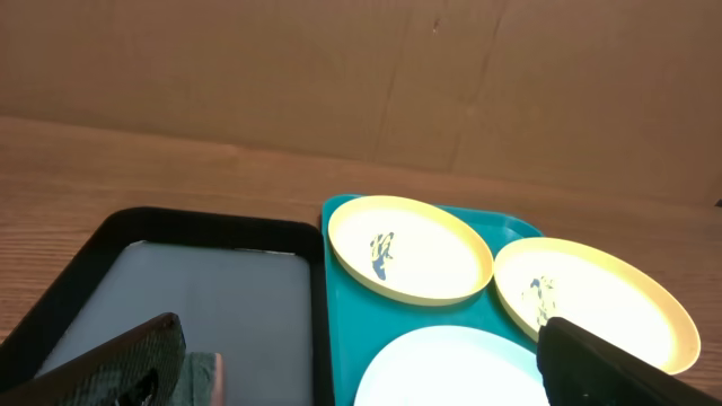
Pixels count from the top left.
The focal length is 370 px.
1. If the end effector travels 10cm straight along where it's pointed, does it stop short of the plate at pixel <560, 277>? Reply YES or NO.
YES
2. Give the lateral move that would center the gripper on the plate at pixel <560, 277>. Use centimetres. A rough figure will do. Leave out the unit. Count right as positive.
23
